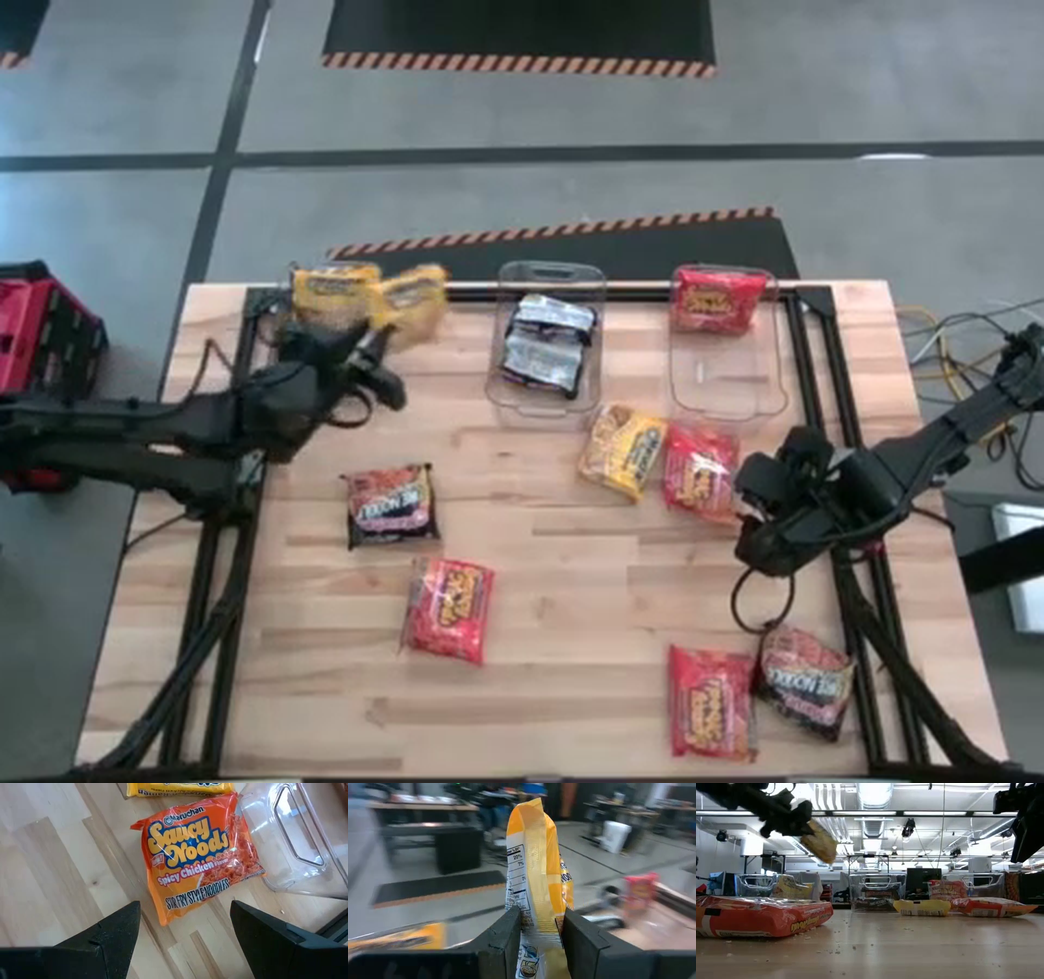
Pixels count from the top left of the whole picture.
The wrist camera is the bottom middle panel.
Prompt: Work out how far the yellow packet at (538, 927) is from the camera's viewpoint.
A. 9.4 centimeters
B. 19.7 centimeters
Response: A

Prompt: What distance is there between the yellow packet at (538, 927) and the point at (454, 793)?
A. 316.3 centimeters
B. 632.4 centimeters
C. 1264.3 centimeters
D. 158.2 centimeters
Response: A

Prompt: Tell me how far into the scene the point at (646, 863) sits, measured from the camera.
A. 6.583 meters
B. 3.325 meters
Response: B

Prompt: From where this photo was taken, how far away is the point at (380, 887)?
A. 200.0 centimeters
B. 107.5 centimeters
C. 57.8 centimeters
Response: A

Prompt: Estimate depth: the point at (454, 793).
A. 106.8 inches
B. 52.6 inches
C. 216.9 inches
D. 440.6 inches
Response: A

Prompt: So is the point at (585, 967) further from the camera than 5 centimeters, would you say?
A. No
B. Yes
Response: B

